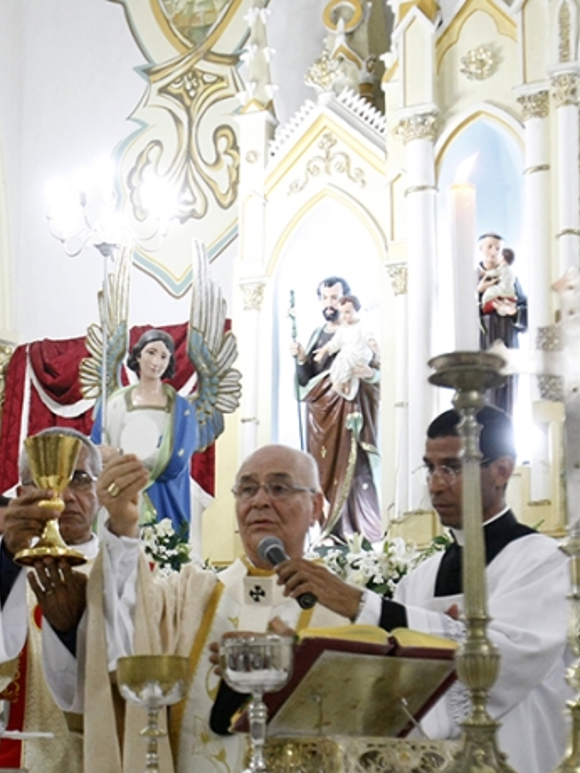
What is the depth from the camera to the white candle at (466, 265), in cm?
249.4
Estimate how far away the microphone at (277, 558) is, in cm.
303.5
